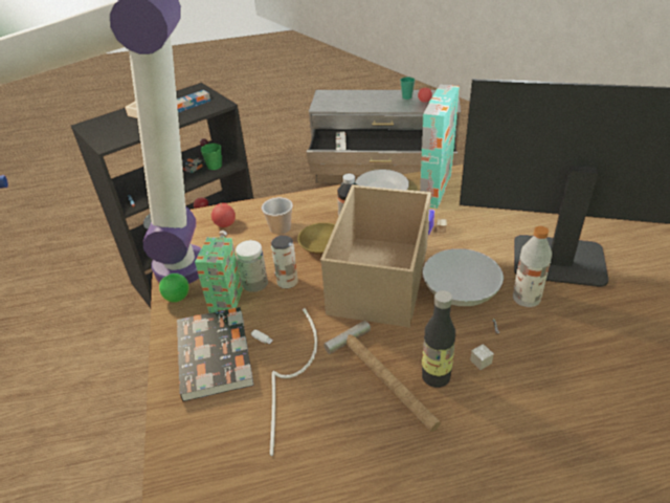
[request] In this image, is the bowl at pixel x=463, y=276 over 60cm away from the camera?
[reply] yes
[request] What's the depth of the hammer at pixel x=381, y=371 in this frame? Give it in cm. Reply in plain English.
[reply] 117cm, roughly.
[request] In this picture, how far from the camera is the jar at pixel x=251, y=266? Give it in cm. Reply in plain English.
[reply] About 135cm from the camera.
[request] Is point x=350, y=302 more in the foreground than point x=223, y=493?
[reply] no
